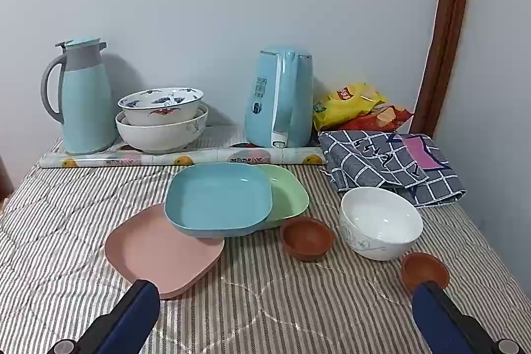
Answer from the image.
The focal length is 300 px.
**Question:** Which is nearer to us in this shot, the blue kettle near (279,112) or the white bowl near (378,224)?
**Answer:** white bowl

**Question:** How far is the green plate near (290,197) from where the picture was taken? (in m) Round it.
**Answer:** 0.50

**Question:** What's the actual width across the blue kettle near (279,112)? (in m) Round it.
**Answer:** 0.13

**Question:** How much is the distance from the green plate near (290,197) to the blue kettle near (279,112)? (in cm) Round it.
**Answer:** 15

